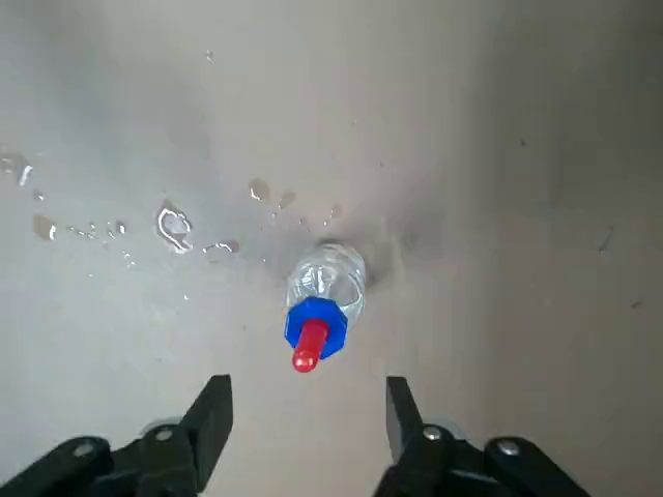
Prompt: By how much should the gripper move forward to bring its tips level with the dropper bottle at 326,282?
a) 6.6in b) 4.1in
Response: b

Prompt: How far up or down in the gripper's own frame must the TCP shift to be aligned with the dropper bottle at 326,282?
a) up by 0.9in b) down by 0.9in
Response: a

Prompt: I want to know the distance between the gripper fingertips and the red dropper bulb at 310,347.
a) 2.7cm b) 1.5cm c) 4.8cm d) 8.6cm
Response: c

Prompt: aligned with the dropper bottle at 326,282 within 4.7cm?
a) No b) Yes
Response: b

